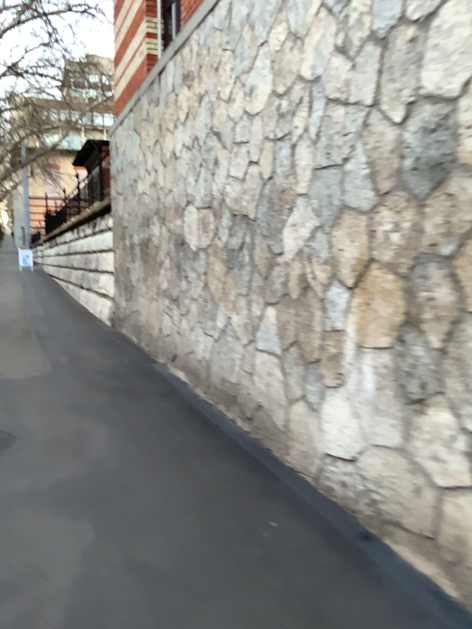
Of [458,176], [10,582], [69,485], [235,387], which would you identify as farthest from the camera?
[235,387]

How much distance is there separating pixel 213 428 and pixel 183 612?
8.05ft

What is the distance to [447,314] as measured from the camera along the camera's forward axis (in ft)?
8.08

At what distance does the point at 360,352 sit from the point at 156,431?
2245mm

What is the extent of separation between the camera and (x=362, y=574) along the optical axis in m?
2.66

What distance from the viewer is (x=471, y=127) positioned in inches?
90.3

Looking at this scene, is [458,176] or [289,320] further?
[289,320]

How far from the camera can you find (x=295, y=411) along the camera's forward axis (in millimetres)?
3917

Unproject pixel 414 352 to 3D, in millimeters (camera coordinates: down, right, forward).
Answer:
(178, 838, 2689)

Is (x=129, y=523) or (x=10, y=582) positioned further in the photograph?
(x=129, y=523)

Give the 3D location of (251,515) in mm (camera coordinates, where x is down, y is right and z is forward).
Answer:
(1145, 90, 3276)

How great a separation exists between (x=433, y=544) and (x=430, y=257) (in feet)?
4.25

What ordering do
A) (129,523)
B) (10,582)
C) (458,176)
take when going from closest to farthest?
(458,176), (10,582), (129,523)

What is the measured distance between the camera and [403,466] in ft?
9.17

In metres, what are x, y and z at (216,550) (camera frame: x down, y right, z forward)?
(1.19, -0.10, 2.90)

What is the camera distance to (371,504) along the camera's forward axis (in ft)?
10.0

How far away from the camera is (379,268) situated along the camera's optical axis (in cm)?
293

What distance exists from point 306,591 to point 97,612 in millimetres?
903

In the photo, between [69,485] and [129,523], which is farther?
[69,485]

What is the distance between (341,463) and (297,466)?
1.99ft

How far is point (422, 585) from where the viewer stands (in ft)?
8.37

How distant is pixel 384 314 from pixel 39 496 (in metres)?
2.38

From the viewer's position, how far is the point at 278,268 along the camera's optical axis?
3985 mm
